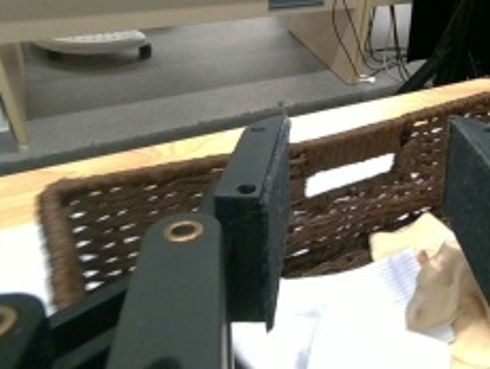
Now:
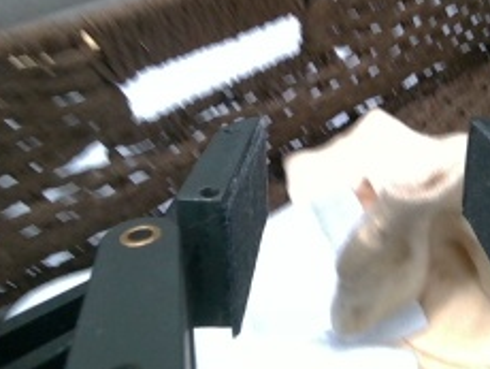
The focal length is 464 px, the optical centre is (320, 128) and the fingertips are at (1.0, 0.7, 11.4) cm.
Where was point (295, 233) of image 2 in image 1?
[376, 279]
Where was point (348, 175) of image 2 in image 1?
[411, 248]
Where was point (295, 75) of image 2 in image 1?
[387, 186]
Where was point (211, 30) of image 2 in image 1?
[354, 155]
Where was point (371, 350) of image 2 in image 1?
[425, 338]
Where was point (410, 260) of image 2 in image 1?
[452, 285]
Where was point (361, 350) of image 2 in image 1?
[419, 336]
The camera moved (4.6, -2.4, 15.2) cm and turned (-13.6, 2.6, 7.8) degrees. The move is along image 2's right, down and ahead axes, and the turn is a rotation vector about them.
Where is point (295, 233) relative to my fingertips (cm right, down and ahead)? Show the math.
In image 1: (376, 279)
Lens distortion: small
Corrected for the turn = (376, 279) rotated by (13.6, -2.6, -7.8) degrees = (364, 157)
Shift in y = 157 - 233 = -76 px
Pixels from centre = 157 - 128 = 29 px
Depth = (focal length * move down - pixels from centre * move ahead) / shift = (464 * (-2.4) - 29 * 15.2) / (-76) = (-1113.6 - 440.8) / (-76) = -1554.4 / (-76) = 20.5 cm
Right of the camera = (x - centre x) * depth / focal length = (295 - 320) * 20.5 / 464 = -1.1 cm
Down from the camera = (y - centre y) * depth / focal length = (233 - 128) * 20.5 / 464 = 4.6 cm
From the fingertips = (right, down, depth) - fingertips = (-1.1, 4.6, 20.5) - (1.0, 0.7, 11.4) = (-2.1, 3.9, 9.1) cm
Between the fingers? no
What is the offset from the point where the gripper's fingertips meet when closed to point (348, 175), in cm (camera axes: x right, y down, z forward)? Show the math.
In image 1: (411, 248)
Lens distortion: small
Corrected for the turn = (411, 248) rotated by (13.6, -2.6, -7.8) degrees = (394, 124)
Shift in y = 124 - 175 = -51 px
Pixels from centre = 124 - 128 = -4 px
Depth = (focal length * move down - pixels from centre * move ahead) / shift = (464 * (-2.4) - (-4) * 15.2) / (-51) = (-1113.6 - (-60.8)) / (-51) = -1052.8 / (-51) = 20.6 cm
Right of the camera = (x - centre x) * depth / focal length = (348 - 320) * 20.6 / 464 = 1.2 cm
Down from the camera = (y - centre y) * depth / focal length = (175 - 128) * 20.6 / 464 = 2.1 cm
From the fingertips = (right, down, depth) - fingertips = (1.2, 2.1, 20.6) - (1.0, 0.7, 11.4) = (0.2, 1.4, 9.2) cm
Between the fingers? no
